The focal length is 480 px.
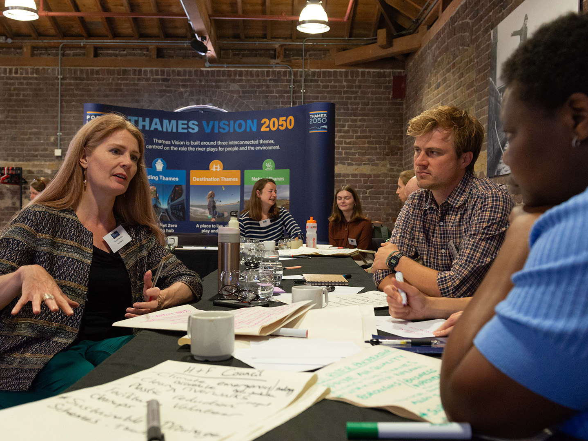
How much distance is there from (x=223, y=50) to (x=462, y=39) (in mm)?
4243

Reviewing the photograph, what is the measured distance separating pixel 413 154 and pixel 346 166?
1.26 metres

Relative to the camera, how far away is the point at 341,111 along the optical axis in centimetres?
824

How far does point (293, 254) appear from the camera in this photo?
3.58 m

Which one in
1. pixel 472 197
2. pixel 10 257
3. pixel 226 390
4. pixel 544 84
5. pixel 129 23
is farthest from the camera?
pixel 129 23

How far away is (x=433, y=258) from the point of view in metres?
1.95

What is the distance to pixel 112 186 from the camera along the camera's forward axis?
1.76 metres

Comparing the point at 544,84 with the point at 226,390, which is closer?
the point at 544,84

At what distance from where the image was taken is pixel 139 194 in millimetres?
1908

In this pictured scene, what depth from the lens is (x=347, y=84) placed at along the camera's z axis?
824cm

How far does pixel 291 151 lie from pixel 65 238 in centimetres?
480

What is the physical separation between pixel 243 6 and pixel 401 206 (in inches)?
162

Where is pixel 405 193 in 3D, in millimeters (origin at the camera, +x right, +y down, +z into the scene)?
(1047, -256, 4514)

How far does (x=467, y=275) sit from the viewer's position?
167 centimetres

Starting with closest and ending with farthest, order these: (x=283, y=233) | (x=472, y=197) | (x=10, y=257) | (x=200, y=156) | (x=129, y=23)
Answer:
(x=10, y=257), (x=472, y=197), (x=283, y=233), (x=200, y=156), (x=129, y=23)

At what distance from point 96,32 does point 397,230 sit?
786 cm

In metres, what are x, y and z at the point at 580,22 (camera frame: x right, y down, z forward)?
(0.35, -0.24, 0.59)

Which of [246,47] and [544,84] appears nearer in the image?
[544,84]

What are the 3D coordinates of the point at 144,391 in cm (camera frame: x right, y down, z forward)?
(-24, 27, 74)

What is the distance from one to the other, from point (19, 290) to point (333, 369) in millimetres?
978

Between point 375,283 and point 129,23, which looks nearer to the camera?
point 375,283

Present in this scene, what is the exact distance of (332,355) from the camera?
94 centimetres

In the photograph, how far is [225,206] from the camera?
658cm
